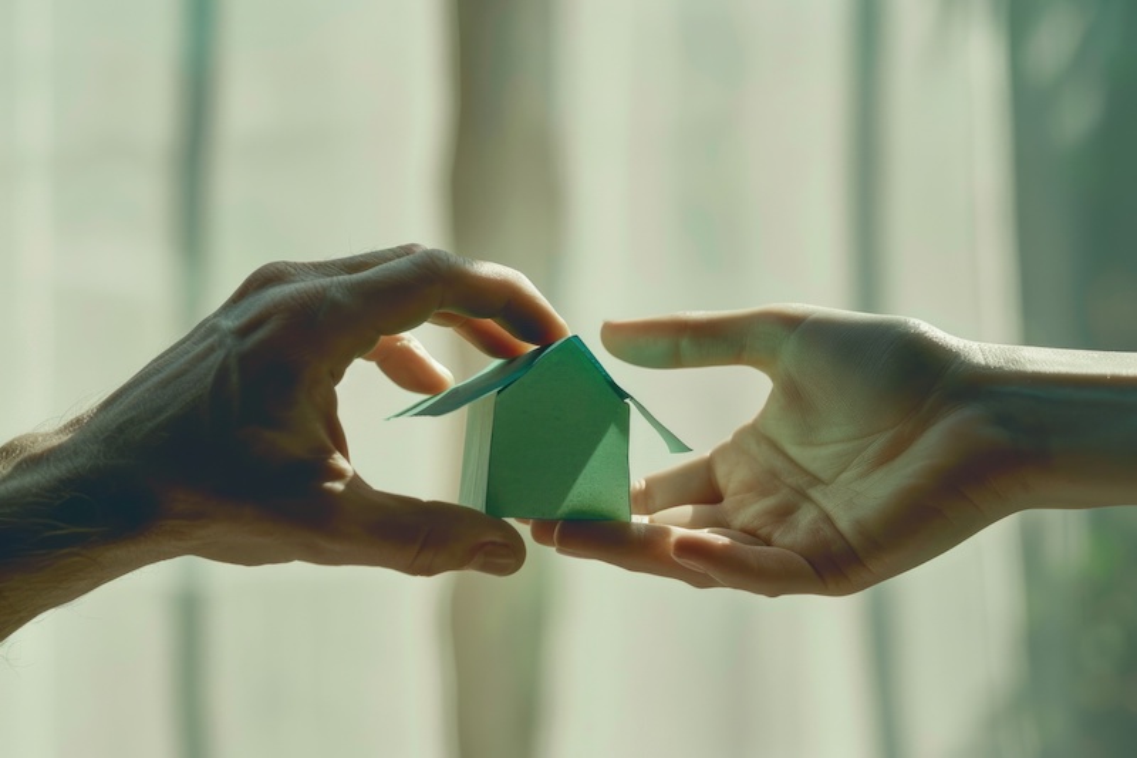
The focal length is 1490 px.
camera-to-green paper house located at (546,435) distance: 53.2cm.
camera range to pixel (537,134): 76.6cm.
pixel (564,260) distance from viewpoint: 76.7cm.
